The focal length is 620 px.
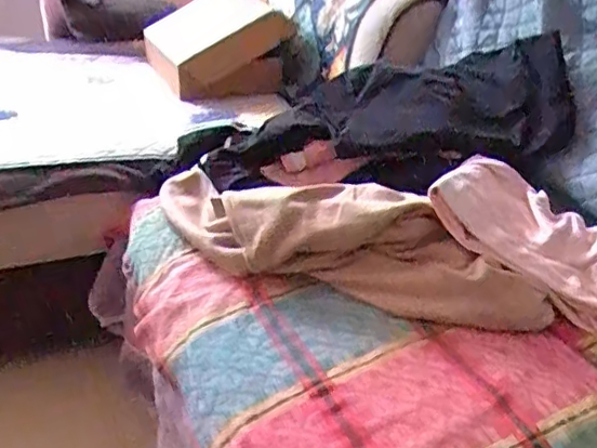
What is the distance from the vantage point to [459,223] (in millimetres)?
765

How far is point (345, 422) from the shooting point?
24.27 inches

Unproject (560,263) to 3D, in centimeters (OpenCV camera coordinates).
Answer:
(33.6, 5.0, 77.5)

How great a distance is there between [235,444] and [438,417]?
21.3 centimetres

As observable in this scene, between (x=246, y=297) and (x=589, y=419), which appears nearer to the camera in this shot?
(x=589, y=419)

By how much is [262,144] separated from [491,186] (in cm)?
37.6

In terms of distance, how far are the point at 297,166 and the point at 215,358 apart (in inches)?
15.47

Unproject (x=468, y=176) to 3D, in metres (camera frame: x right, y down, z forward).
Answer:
(0.232, -0.064, 0.833)

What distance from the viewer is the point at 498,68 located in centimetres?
101.7

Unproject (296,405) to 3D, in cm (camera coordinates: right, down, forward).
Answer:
(-0.2, 19.2, 64.8)

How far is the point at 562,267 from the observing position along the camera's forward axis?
77.1 centimetres

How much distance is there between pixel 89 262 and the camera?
1192 mm

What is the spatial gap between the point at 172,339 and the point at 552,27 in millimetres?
768

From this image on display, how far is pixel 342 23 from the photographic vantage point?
134.6 cm

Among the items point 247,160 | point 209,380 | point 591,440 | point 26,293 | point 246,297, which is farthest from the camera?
point 26,293

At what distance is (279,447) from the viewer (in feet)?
2.015

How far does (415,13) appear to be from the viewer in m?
1.230

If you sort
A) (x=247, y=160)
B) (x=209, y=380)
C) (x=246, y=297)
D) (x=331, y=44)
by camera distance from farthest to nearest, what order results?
(x=331, y=44) > (x=247, y=160) > (x=246, y=297) > (x=209, y=380)

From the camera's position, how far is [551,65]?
0.970m

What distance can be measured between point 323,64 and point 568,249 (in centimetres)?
82.2

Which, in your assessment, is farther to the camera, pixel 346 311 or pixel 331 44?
pixel 331 44

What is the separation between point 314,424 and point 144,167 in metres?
0.711

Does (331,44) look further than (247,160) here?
Yes
